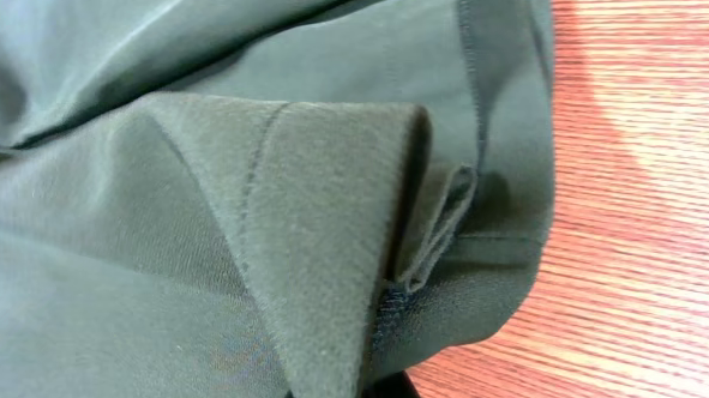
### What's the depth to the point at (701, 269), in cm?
approx. 11.6 cm

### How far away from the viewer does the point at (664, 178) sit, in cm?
approx. 11.9 cm

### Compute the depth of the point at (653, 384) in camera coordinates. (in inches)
approx. 4.8 in

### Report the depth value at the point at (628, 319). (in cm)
approx. 12.4 cm

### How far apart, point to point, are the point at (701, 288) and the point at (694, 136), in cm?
approx. 4.7 cm

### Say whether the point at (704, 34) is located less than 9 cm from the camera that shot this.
no

